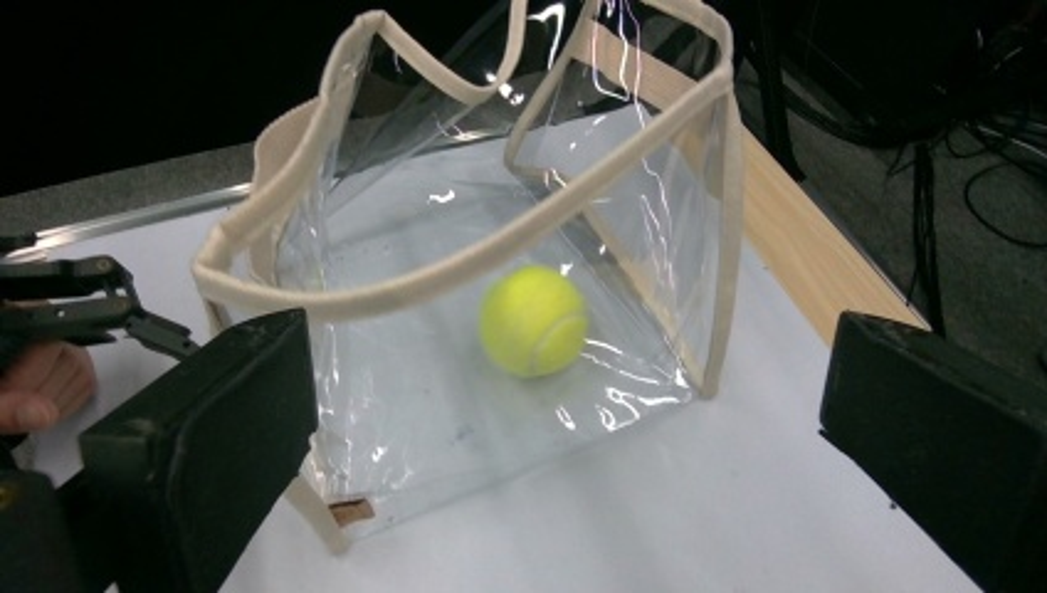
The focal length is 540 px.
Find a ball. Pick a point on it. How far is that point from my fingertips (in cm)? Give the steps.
Where the fingertips would meet: at (565, 327), depth ≈ 11.2 cm
Ball: at (532, 322), depth ≈ 33.2 cm
Ahead = object depth - fingertip depth = 33.2 - 11.2 = 22.0 cm
Right of the fingertips ≈ -0.3 cm
Down from the fingertips ≈ 1.0 cm
Distance = √(ahead² + right² + down²) = √(22.0² + (-0.3)² + 1.0²) = 22.0 cm
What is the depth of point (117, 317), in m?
0.248
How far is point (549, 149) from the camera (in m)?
0.412
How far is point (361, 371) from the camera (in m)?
0.355
